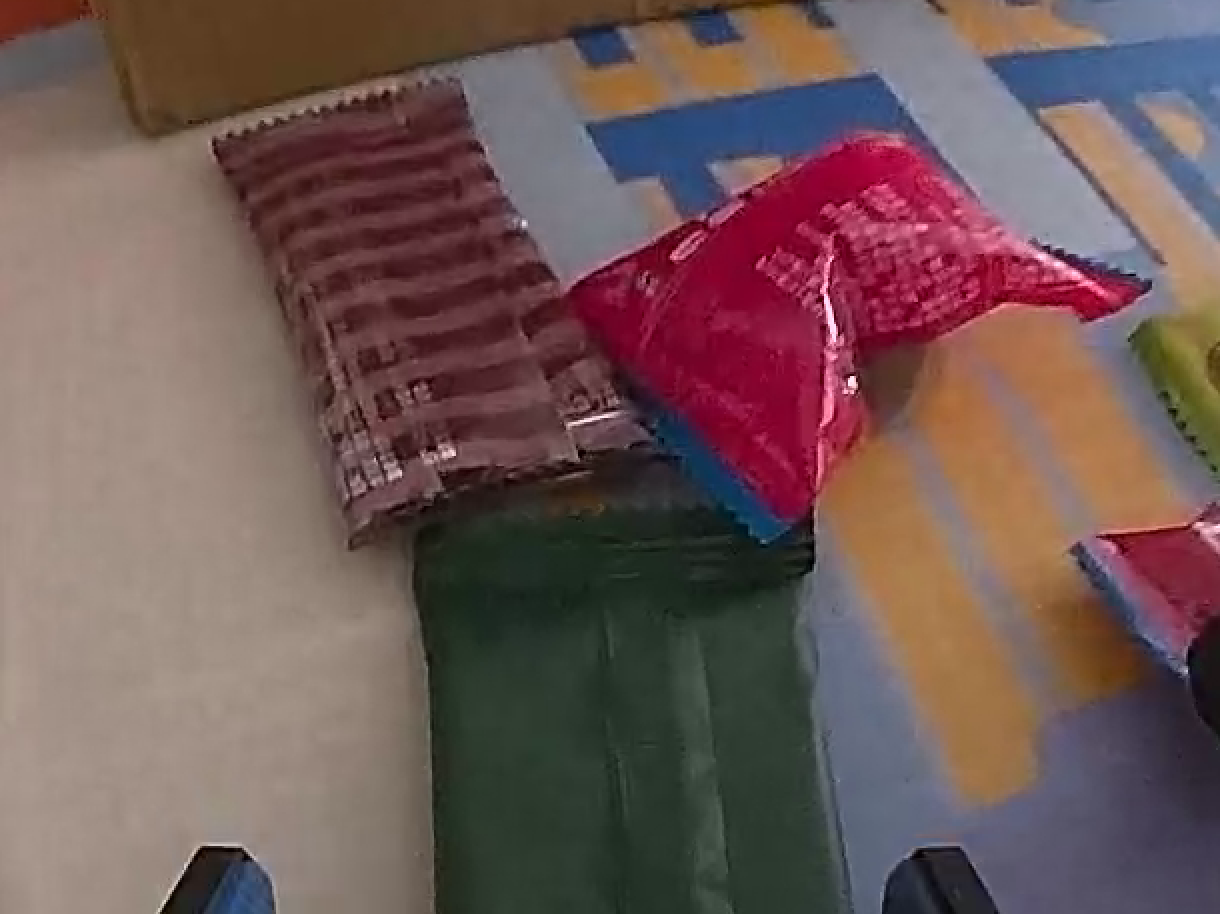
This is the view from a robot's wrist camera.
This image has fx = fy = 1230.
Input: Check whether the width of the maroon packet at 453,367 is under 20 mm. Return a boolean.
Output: false
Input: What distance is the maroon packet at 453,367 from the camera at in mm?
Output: 175 mm.
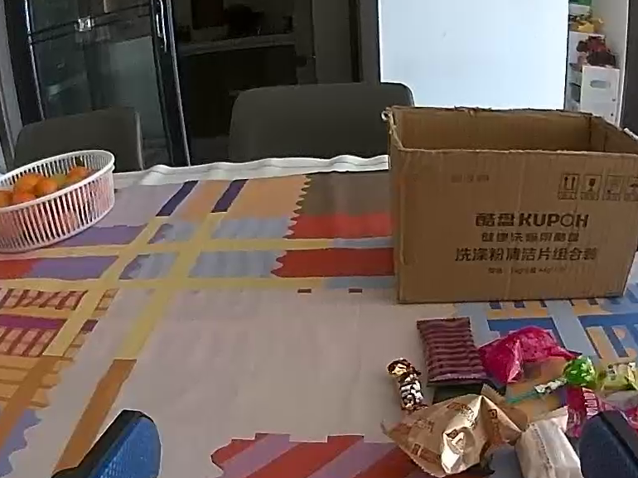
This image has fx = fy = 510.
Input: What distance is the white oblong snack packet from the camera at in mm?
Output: 282 mm.
